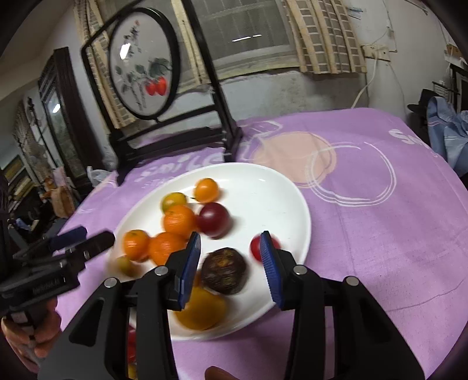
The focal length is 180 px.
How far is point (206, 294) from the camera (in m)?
0.114
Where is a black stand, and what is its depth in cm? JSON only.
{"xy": [140, 64], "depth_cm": 28.5}
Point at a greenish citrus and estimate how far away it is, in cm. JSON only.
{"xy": [173, 200], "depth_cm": 23.5}
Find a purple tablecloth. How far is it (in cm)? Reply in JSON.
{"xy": [380, 234], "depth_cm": 13.6}
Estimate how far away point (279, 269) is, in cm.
7.9
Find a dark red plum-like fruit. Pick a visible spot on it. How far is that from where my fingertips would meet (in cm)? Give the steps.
Where the fingertips would meet: pixel (233, 240), depth: about 12.9 cm
Dark red plum-like fruit: pixel (213, 219), depth: about 19.0 cm
Ahead = object depth - fingertip depth = 19.0 - 12.9 = 6.1 cm
Right of the fingertips: about -2.0 cm
Down from the fingertips: about -0.6 cm
Straight-line distance = sqrt(ahead^2 + right^2 + down^2) = sqrt(6.1^2 + (-2.0)^2 + (-0.6)^2) = 6.4 cm
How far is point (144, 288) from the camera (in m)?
0.061
